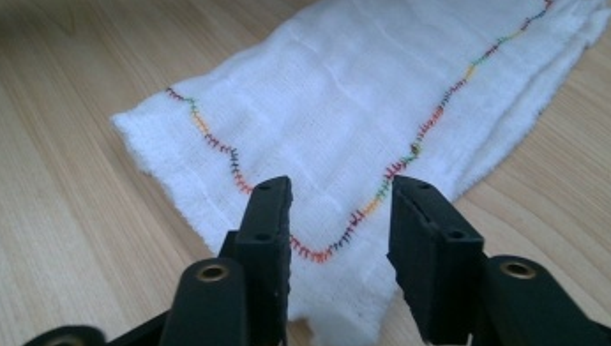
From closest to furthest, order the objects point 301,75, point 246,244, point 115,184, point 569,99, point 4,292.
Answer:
point 246,244 < point 4,292 < point 115,184 < point 301,75 < point 569,99

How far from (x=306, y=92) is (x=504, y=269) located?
0.138m

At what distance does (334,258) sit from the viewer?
0.151 meters

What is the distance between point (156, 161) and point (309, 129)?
0.069m

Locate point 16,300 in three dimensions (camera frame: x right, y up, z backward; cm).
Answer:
(-10.7, -4.7, -14.1)

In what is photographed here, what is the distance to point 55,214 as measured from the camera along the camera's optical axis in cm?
15.9

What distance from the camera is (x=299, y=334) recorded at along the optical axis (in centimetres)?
14.1

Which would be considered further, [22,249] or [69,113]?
[69,113]

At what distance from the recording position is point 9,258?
0.149 m

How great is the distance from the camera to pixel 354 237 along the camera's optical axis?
156 millimetres

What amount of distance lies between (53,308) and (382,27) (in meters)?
0.205

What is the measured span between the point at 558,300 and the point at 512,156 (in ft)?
0.492

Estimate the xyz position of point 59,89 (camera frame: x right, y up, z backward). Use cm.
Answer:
(-12.4, 4.2, -19.4)

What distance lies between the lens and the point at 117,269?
0.150 meters

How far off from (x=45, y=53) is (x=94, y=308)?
0.144m

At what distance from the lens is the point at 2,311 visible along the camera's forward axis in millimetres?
139

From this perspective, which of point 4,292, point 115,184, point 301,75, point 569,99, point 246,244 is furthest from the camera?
point 569,99

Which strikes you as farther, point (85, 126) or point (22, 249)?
point (85, 126)

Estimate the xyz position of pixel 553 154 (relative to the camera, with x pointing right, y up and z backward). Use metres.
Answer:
(0.126, 0.009, -0.193)

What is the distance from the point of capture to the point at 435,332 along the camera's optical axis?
75mm

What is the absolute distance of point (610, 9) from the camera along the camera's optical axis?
25.9cm

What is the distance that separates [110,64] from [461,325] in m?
0.207

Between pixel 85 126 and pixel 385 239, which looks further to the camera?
pixel 85 126
